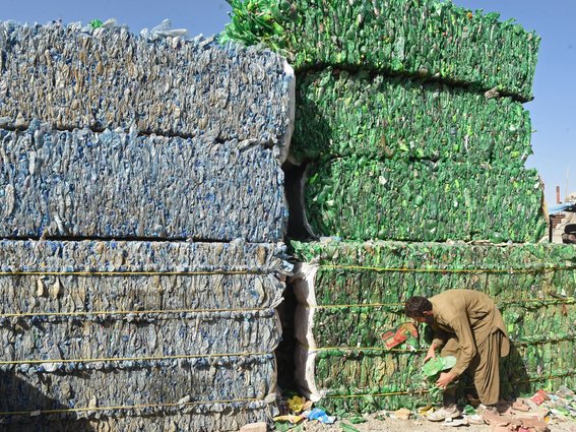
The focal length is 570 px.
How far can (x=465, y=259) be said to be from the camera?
18.8 feet

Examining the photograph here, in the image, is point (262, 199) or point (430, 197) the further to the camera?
point (430, 197)

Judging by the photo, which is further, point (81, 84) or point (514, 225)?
point (514, 225)

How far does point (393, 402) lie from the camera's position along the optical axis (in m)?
5.39

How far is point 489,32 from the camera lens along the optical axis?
6.34 meters

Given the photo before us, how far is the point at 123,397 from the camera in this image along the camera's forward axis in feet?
15.2

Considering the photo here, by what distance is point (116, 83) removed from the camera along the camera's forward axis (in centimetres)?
472

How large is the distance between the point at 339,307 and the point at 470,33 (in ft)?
11.2

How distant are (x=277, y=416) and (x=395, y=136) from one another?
118 inches

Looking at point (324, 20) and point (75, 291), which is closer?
point (75, 291)

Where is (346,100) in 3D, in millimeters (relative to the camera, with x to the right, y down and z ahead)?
(594, -1167, 5694)

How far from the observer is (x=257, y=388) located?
4.96 meters

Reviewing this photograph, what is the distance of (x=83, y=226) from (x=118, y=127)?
86 centimetres

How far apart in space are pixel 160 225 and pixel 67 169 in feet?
2.82

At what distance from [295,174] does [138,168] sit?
174 cm

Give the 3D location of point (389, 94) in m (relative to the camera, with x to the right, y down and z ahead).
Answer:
(1.06, -1.27, 5.89)

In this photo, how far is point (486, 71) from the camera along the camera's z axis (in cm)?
632

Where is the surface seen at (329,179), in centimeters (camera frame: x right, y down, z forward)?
(41, -36, 558)

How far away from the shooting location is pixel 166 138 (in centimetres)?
481

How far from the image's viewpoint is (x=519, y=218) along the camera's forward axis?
6371 mm

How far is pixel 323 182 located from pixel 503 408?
9.51 feet
